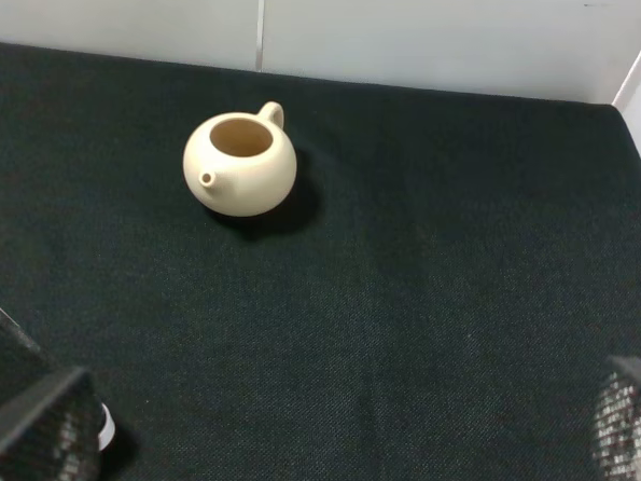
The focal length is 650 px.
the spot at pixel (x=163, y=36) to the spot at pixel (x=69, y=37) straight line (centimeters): 9.2
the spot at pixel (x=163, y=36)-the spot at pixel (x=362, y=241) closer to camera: spot at pixel (x=362, y=241)
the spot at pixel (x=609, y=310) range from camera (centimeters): 47.6
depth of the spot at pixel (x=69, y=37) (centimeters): 63.3
